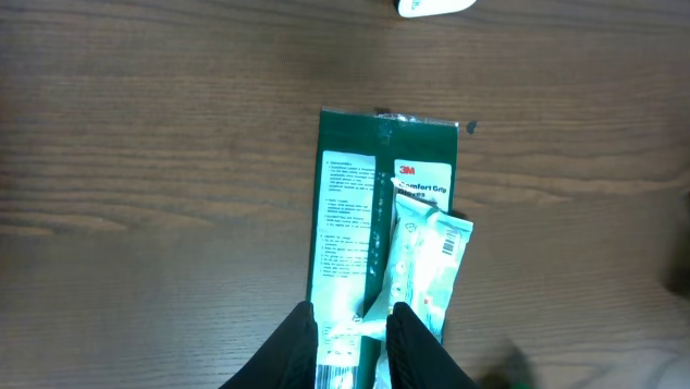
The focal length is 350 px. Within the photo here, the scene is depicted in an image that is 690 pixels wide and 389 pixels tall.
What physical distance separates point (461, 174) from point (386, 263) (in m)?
0.123

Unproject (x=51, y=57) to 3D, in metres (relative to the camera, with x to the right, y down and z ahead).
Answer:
(-0.267, -0.125, 0.321)

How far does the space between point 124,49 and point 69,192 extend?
14.0 centimetres

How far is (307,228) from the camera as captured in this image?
34.0 cm

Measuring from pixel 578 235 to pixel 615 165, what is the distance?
94mm

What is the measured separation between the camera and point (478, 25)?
1.255 feet

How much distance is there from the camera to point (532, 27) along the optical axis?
392mm

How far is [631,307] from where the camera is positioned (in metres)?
0.381

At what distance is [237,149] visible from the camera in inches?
13.27

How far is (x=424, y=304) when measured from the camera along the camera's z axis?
1.048ft

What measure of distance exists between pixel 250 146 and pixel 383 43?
173 millimetres

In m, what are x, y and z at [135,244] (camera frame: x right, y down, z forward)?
(-0.189, 0.045, 0.318)

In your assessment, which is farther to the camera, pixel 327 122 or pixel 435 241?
pixel 327 122

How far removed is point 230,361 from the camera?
0.321 m

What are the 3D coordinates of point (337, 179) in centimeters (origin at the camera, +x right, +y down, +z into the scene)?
(-0.7, -1.4, 33.6)

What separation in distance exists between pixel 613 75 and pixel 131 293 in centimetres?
55.6

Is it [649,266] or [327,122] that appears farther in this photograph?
[649,266]

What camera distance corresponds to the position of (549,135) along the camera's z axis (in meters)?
0.384

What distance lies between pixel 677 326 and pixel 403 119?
385mm

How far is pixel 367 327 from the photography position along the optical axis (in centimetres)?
30.7
